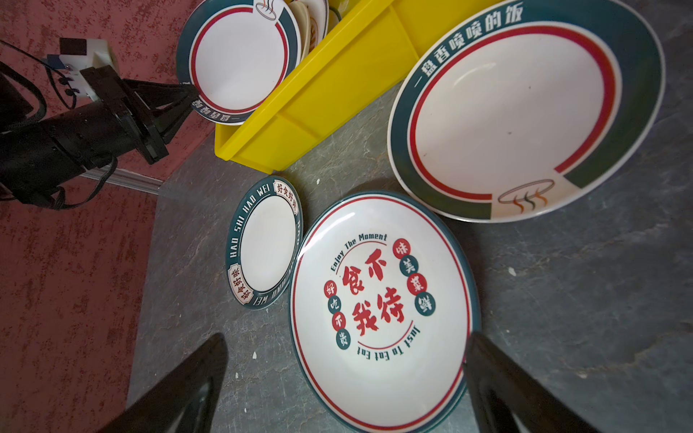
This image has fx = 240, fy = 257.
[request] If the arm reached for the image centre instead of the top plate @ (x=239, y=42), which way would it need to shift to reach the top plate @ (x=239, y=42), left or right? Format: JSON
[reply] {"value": "left"}
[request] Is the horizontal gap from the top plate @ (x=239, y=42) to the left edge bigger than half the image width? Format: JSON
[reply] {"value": "no"}
